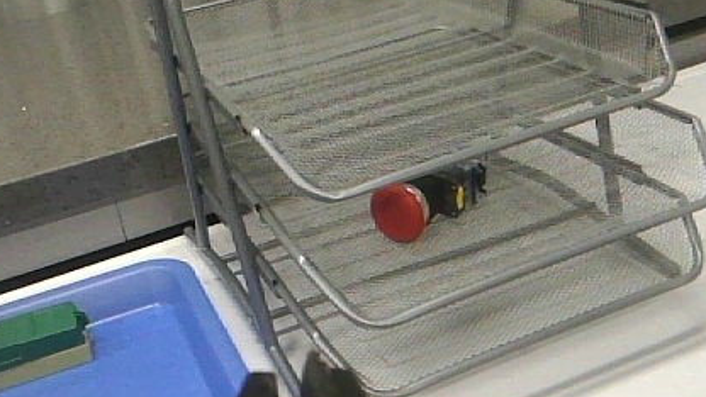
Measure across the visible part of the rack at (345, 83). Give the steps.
Real span ≈ 35.5 cm
Edge pixels: (190, 194), (668, 87)
Apparent span = √((668 − 190)² + (194 − 87)²) = 490 px
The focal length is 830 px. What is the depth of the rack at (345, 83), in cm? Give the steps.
Distance = focal length × real span / apparent span = 830 × 35.5 / 490 = 60.1 cm
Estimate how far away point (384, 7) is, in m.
0.73
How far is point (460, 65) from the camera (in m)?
0.58
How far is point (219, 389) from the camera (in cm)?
53.1
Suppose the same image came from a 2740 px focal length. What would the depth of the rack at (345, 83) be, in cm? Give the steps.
Distance = focal length × real span / apparent span = 2740 × 35.5 / 490 = 198.5 cm
